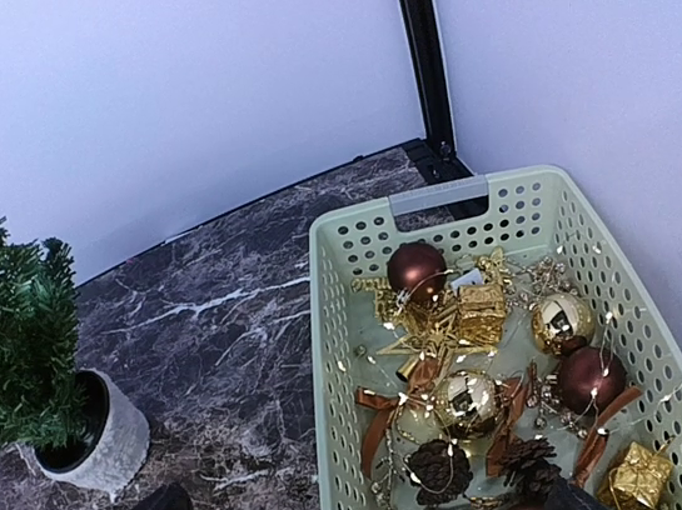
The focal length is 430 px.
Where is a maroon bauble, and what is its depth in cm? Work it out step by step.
Pixel: (416, 269)
Edges: (396, 250), (437, 291)
Size in pixels = √((437 − 396)² + (291 − 250)²) = 58 px
True size ≈ 4.7 cm
Distance from the camera = focal length × true size ÷ size in pixels = 430 × 4.7 ÷ 58 = 34.8 cm
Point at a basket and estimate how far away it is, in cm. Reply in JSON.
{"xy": [537, 213], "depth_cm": 32.8}
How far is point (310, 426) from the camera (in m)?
0.318
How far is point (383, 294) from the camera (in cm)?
36.8
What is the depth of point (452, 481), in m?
0.234
